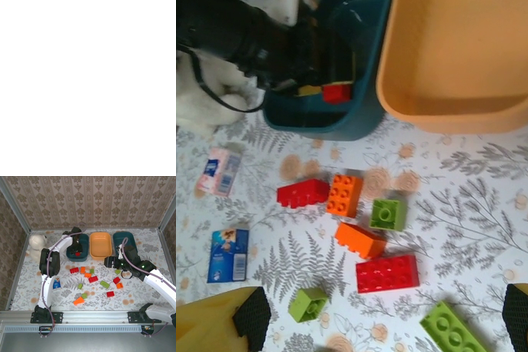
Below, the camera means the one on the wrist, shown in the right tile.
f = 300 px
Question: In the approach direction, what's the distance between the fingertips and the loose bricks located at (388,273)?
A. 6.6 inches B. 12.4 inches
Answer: A

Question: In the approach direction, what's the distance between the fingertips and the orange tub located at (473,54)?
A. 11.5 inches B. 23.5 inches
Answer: A

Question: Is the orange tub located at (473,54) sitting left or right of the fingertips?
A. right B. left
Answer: A

